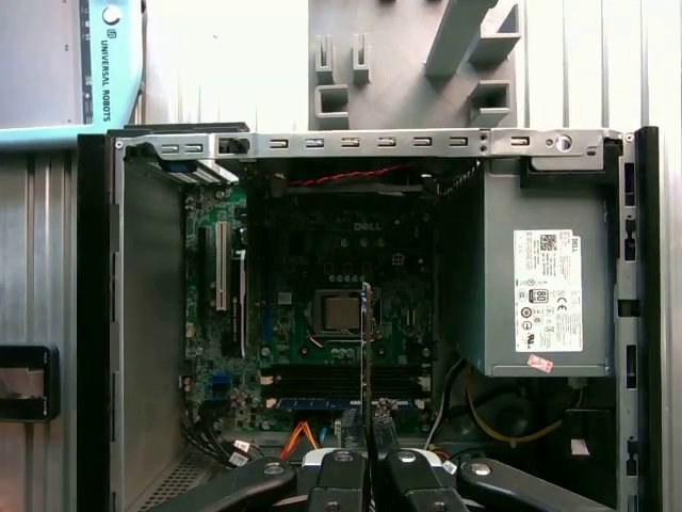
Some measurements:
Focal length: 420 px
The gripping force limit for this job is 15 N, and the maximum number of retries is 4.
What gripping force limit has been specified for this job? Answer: The gripping force limit is 15 N.
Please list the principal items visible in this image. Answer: Open computer case, power supply, motherboard, cables, robotic gripper
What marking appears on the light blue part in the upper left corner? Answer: It bears the words "UNIVERSAL ROBOTS" in dark lettering.
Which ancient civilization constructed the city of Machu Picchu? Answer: The Inca civilization
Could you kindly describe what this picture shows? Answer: The picture shows a gripper positioned over an open desktop computer case, with the internal components exposed, on a ribbed metal surface.
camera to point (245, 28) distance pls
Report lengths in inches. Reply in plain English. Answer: About 17.1 inches from the camera.
